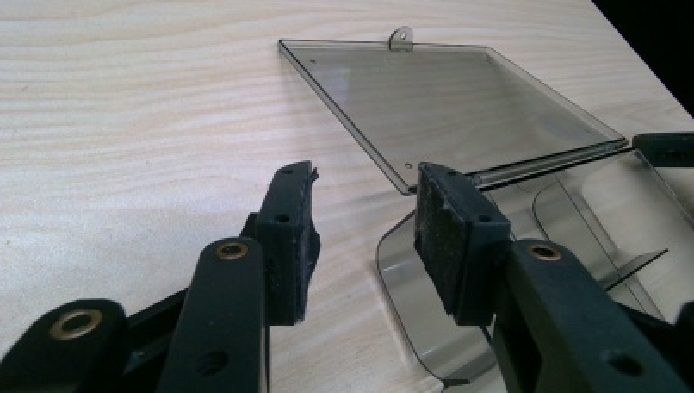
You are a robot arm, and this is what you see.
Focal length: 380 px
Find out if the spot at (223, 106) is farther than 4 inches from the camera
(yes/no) Yes
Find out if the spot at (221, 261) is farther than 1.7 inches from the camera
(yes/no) Yes
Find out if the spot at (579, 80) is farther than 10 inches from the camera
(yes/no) Yes
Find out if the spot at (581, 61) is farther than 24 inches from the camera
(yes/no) No
